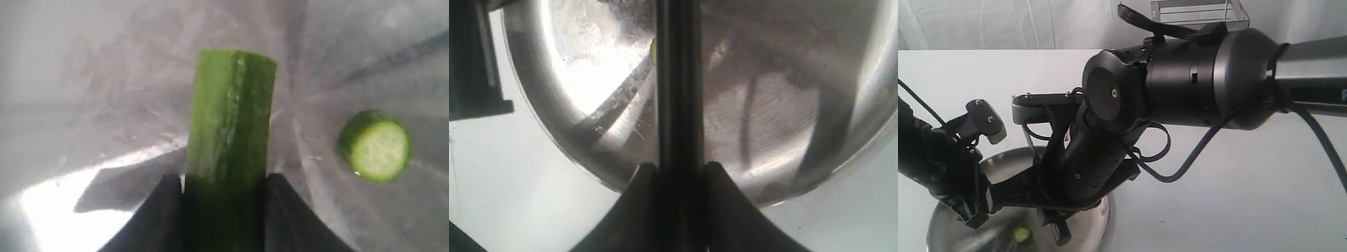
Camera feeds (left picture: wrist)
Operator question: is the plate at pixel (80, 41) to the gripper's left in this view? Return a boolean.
True

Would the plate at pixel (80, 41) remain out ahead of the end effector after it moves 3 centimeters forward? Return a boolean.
True

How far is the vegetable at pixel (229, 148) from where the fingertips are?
About 2.2 centimeters.

